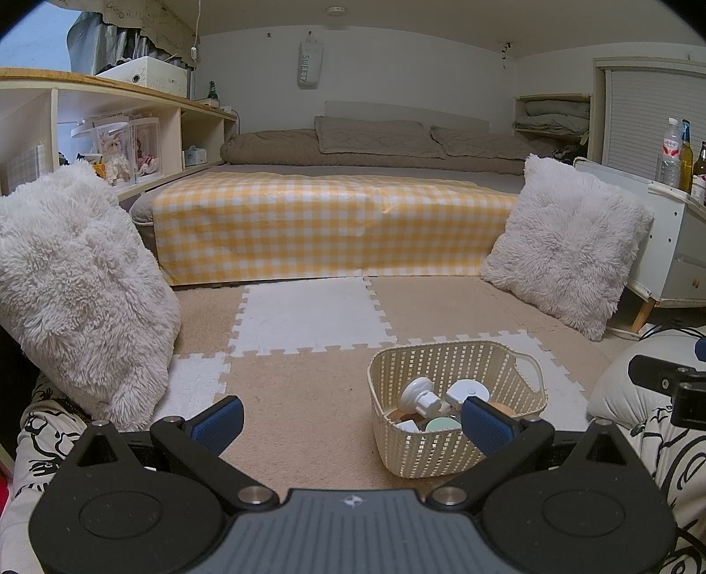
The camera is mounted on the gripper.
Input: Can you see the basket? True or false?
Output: True.
